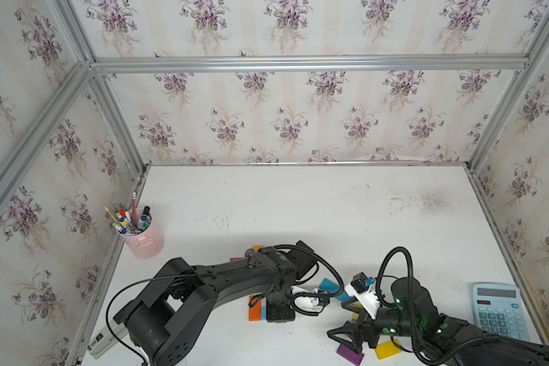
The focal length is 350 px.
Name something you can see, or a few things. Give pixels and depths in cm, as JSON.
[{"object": "pens in cup", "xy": [134, 221], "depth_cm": 97.0}, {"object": "pink pen cup", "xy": [148, 243], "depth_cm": 94.9}]
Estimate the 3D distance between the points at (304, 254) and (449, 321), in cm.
30.3
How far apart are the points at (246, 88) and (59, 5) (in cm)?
48.5
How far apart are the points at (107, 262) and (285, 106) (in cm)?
71.9
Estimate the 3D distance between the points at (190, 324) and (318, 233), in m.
0.625
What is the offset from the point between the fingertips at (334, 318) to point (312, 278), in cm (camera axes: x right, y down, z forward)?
-5.2, -9.7, -1.8
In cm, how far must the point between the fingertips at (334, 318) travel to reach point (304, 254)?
19.1
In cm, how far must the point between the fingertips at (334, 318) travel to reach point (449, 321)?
25.3
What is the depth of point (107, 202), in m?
1.096
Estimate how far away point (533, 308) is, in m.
0.952
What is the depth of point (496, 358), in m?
0.540
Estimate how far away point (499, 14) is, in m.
0.903
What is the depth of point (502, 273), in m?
0.983
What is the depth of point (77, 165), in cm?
94.4
